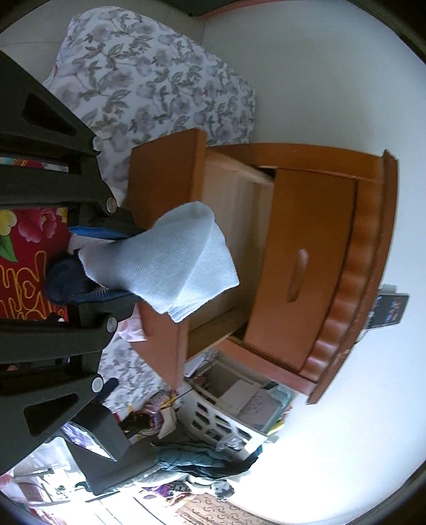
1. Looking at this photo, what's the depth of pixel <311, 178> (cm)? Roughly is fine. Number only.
28
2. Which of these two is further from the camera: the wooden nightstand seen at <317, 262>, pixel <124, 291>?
wooden nightstand seen at <317, 262>
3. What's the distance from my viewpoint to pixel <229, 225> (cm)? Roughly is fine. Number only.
42
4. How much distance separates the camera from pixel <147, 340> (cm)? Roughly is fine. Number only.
31
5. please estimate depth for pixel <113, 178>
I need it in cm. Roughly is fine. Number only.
37
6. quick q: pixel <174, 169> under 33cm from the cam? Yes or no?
yes
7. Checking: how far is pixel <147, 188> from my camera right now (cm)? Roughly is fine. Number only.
25
